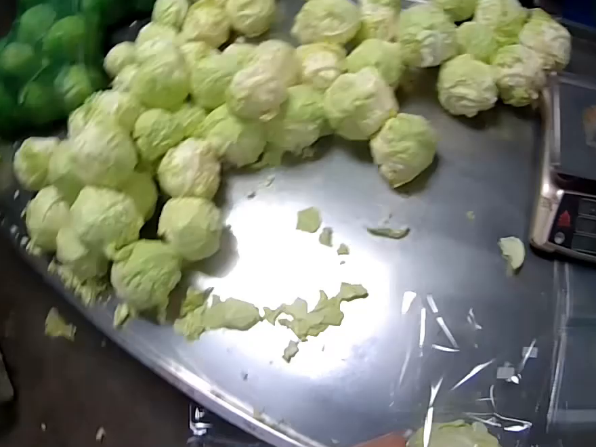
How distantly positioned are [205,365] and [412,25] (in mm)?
749

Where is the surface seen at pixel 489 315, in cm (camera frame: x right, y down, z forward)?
(31.9, 16.6, 64.2)

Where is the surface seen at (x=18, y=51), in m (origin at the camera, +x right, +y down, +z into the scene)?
(-0.850, -0.473, 0.967)

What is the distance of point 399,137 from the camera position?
69.1 cm

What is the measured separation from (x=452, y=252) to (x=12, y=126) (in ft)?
4.03

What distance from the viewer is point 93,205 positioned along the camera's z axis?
65.9 cm

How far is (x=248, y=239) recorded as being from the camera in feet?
2.64

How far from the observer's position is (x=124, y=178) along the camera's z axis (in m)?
0.71

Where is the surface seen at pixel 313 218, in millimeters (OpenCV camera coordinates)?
(29, -9, 785)

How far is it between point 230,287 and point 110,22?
42.52 inches

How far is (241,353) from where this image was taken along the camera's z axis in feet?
2.30

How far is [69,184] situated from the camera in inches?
27.89

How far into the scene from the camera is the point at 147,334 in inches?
28.95

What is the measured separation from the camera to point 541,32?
0.74m

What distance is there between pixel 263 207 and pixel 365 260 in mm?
229

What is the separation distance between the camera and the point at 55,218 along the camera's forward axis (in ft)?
2.55
